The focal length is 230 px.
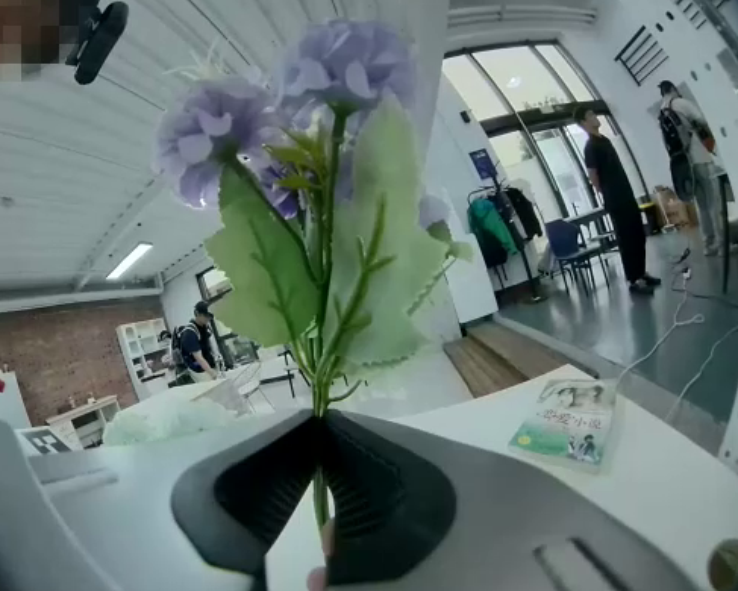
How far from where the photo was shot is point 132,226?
1.872 metres

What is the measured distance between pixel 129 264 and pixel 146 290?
1.409 meters

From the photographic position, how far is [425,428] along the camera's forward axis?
470mm

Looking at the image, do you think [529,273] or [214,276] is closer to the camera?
[529,273]

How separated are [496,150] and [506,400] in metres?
4.266

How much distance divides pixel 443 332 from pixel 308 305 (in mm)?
3026

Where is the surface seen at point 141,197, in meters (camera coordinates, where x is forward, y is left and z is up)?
(1.676, 2.460, 1.143)

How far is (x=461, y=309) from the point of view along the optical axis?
2.878 meters

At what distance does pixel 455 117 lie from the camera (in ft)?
10.145

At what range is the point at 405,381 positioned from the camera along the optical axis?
2419mm

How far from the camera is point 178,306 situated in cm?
350.1

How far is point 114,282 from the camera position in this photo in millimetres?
2566

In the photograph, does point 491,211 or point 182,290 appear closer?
point 491,211

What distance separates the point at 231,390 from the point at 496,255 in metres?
3.345

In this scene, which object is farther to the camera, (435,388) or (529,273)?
(529,273)

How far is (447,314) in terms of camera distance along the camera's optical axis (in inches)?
114.42

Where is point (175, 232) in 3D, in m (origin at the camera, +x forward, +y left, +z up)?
(2.703, 2.944, 1.019)

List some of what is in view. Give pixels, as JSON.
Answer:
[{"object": "small book", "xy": [569, 422]}]
